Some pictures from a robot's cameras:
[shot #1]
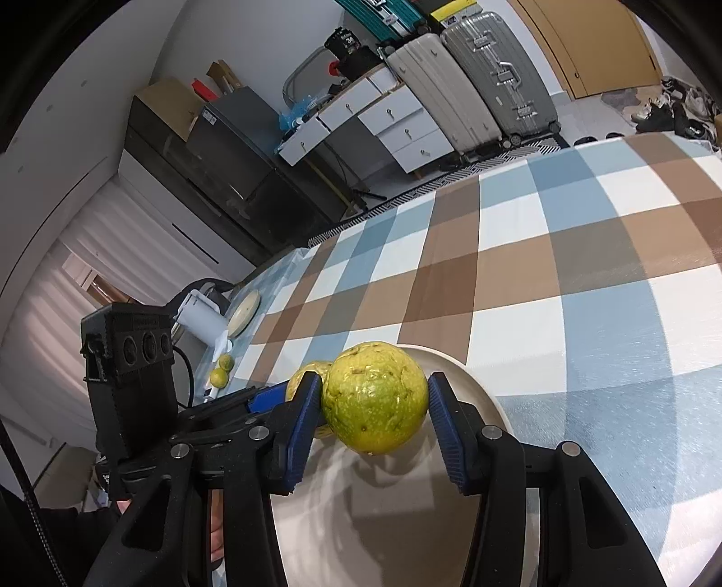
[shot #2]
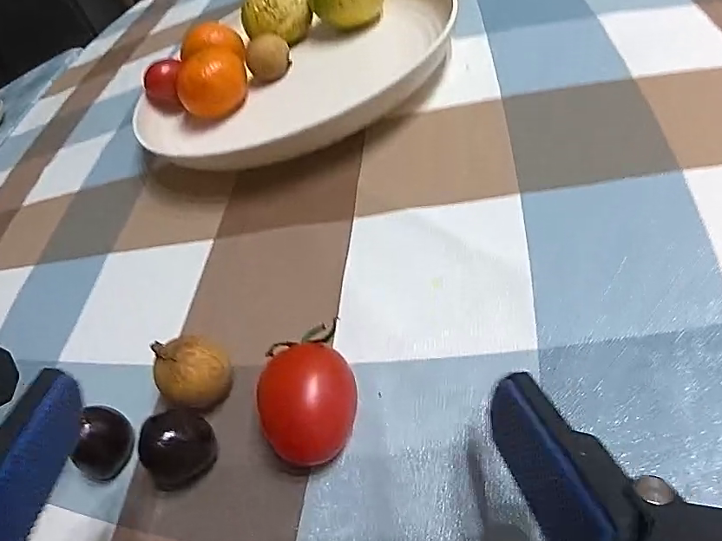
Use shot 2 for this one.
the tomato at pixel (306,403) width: 3.0 cm.
